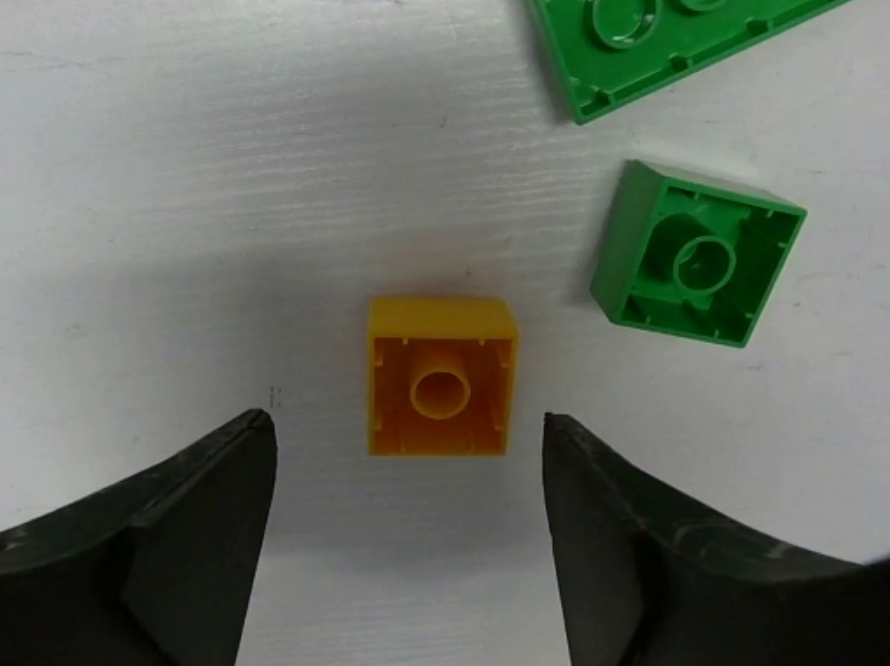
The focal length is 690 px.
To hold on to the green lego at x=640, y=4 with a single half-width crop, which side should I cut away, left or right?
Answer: left
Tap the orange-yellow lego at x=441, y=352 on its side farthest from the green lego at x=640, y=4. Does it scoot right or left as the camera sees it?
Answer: right
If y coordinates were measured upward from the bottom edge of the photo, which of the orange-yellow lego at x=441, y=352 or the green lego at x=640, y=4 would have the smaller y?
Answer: the orange-yellow lego
